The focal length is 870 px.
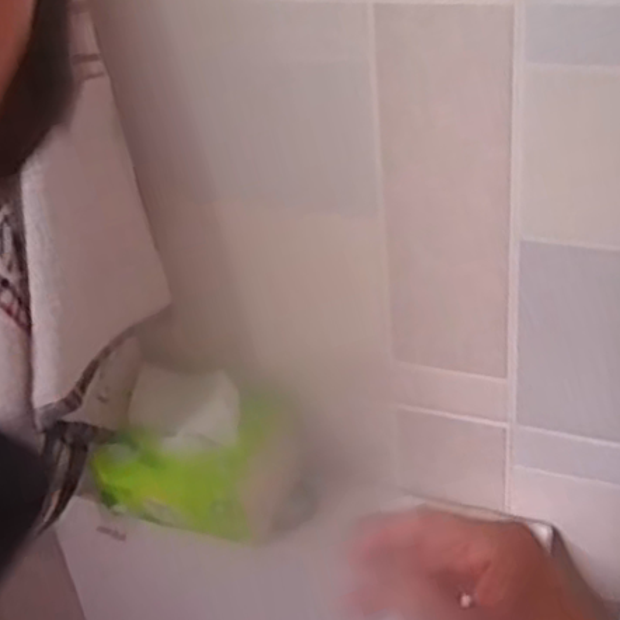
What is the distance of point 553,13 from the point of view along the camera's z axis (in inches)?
18.40

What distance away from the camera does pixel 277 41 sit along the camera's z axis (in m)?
0.556

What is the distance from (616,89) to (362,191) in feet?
0.622

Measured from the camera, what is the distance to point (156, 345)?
2.330ft

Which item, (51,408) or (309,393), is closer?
(51,408)

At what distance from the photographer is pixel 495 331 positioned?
1.963ft

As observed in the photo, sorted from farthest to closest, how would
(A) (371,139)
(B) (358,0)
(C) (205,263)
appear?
(C) (205,263)
(A) (371,139)
(B) (358,0)

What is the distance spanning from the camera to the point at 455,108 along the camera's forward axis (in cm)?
53.1

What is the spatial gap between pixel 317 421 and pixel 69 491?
0.673 feet

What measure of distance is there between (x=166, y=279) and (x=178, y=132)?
0.116 metres

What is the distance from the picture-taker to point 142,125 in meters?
0.618

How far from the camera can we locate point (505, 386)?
61.0 cm

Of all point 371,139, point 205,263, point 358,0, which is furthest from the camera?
point 205,263

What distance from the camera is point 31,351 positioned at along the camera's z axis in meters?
0.597

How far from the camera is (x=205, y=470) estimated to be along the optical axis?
25.60 inches

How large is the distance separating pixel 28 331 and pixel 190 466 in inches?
6.07

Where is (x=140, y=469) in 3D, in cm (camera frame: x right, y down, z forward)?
(-12.5, 11.8, 67.0)

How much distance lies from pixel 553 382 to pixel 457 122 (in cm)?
19.3

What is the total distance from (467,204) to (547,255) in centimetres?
6.2

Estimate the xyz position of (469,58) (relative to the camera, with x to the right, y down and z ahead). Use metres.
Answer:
(0.096, -0.152, 0.507)

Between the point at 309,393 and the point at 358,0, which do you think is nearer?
the point at 358,0

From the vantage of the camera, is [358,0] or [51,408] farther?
[51,408]

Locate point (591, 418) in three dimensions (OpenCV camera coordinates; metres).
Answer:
(0.196, 0.075, 0.592)
